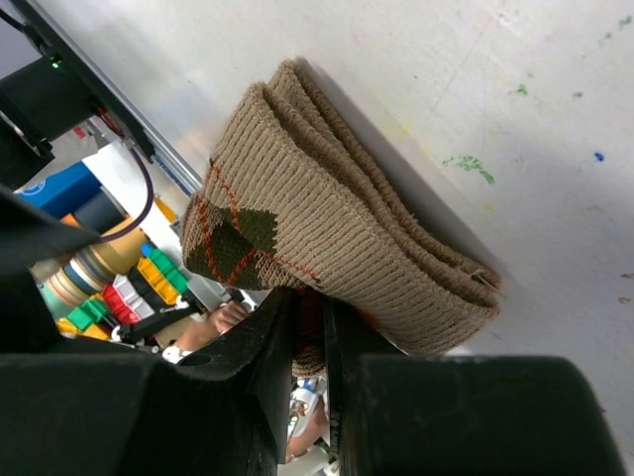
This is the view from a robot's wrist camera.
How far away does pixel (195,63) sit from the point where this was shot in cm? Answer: 13.8cm
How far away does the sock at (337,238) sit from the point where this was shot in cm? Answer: 9.2cm
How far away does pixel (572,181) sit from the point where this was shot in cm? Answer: 5.5cm
